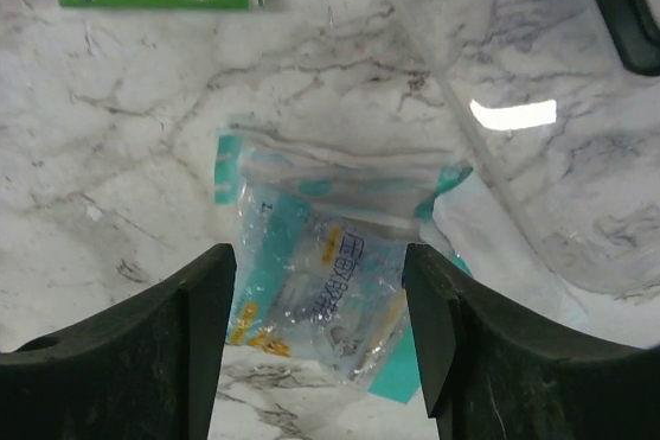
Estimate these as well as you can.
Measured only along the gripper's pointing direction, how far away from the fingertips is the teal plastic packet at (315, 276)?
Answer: 0.8 centimeters.
